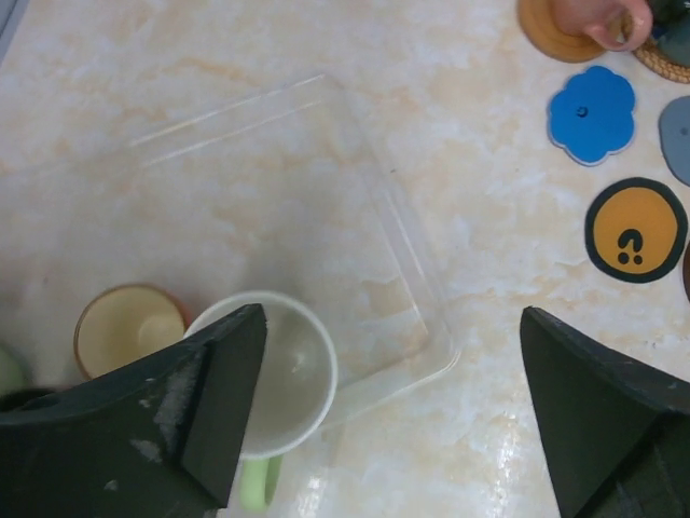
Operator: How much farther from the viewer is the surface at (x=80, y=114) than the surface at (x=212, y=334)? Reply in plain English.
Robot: 247 mm, approximately.
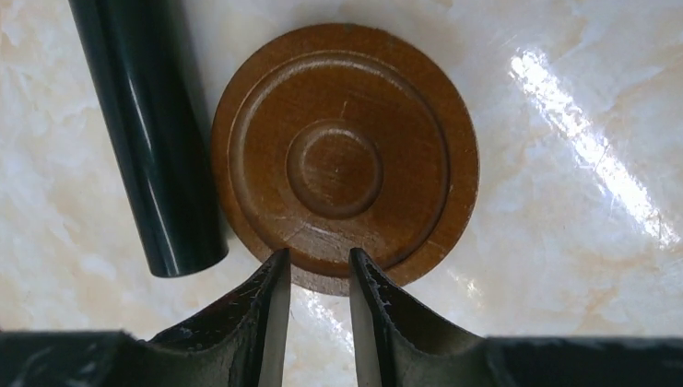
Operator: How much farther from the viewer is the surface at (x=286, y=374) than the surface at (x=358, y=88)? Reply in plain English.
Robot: 58 mm, approximately.
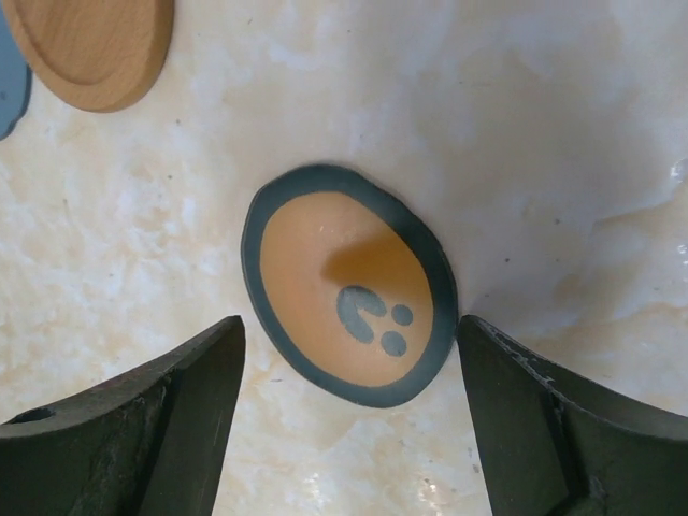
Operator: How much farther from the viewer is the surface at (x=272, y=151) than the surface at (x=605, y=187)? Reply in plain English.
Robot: 46 mm, approximately.
